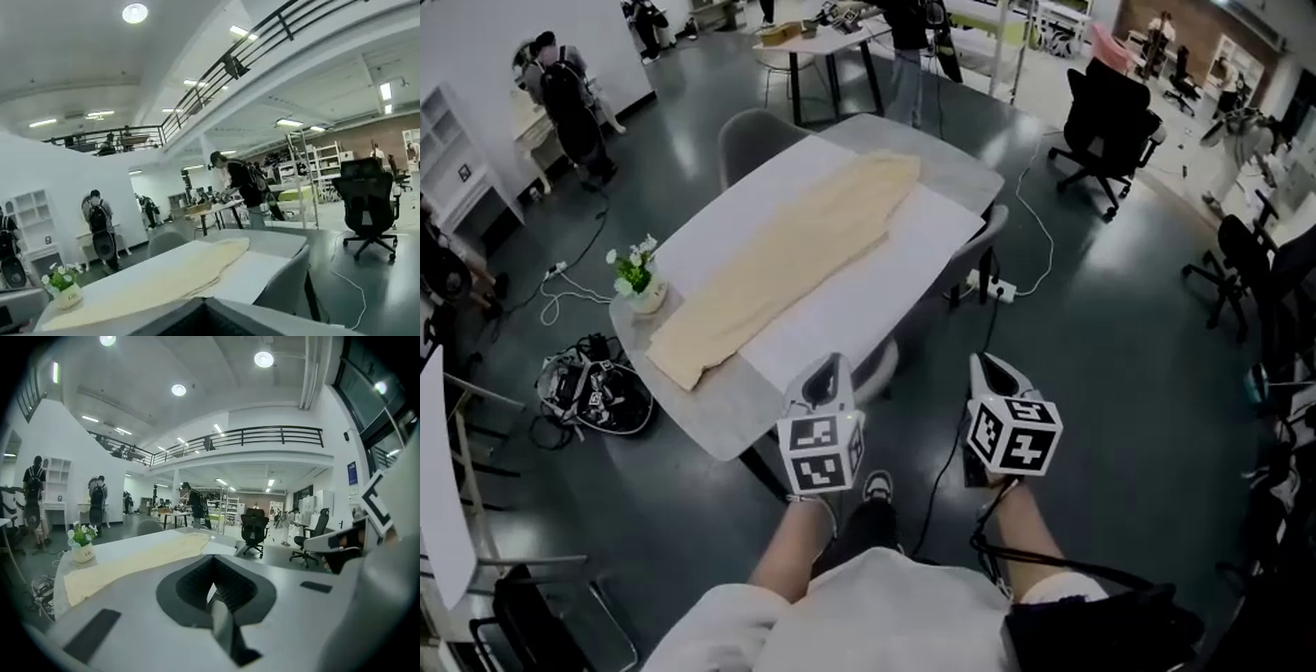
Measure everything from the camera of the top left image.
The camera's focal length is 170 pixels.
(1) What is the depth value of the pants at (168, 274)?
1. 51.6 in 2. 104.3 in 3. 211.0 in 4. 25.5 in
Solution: 4. 25.5 in
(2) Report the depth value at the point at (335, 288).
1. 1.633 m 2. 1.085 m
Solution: 2. 1.085 m
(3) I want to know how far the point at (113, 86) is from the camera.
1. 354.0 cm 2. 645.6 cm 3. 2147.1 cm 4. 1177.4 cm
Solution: 2. 645.6 cm
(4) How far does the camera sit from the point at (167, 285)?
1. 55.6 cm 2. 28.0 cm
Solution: 1. 55.6 cm
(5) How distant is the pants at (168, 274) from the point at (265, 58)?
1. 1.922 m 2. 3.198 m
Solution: 2. 3.198 m
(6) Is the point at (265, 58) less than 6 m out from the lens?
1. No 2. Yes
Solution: 2. Yes
